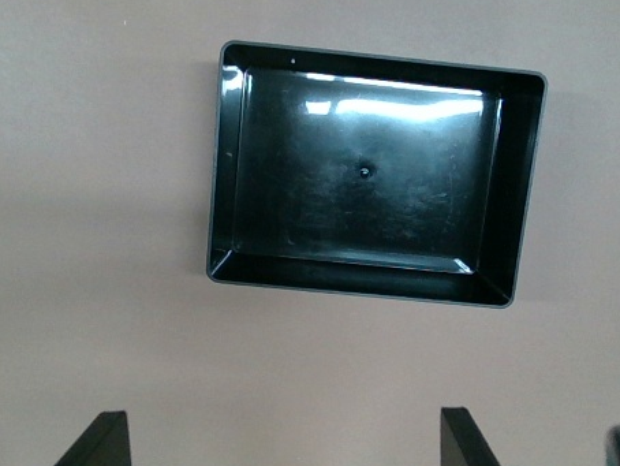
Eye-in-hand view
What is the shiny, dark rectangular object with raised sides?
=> It is an empty black plastic tray.
depth of pixel (x=581, y=32)
=> About 593 millimetres
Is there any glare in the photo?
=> Yes, bright reflected light
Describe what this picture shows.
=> An empty, glossy black rectangular tray sits on a plain beige surface, with the dark tips of a gripper showing along the bottom edge.
